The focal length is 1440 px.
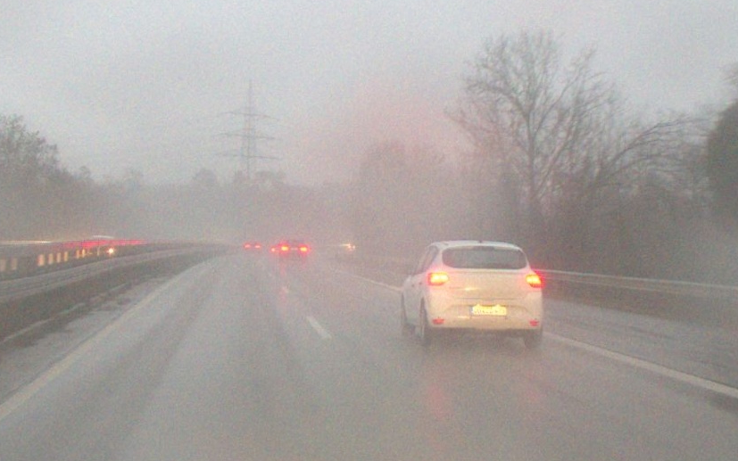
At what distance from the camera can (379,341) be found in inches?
766

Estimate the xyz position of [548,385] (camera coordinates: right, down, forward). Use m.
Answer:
(2.40, 1.98, 19.48)

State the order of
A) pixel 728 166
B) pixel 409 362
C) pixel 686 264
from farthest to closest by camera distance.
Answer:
pixel 686 264 → pixel 728 166 → pixel 409 362

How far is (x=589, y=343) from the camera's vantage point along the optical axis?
1943cm

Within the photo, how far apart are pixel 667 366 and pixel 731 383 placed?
1.85 m

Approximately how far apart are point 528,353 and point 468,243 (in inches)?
65.1

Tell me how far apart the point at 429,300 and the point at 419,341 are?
1.80 feet

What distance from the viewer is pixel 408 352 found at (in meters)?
19.5

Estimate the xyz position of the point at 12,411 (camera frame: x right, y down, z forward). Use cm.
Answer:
(-305, 148, 1218)

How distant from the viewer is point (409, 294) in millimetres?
19583

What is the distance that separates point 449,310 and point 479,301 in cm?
43

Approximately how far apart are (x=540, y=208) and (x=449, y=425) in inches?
120

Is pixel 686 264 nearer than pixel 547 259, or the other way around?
pixel 547 259

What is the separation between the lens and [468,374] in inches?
767

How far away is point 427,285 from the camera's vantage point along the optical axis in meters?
21.1

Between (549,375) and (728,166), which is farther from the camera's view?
(728,166)

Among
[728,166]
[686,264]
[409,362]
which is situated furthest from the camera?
[686,264]

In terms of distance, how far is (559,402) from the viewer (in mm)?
19478

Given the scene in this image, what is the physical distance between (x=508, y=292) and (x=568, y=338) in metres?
0.99

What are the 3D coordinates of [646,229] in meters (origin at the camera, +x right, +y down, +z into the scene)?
(9.46, -0.02, 49.84)

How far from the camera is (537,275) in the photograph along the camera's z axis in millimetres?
19611

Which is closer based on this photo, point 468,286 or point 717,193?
point 468,286

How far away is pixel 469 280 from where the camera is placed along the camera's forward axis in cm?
1959
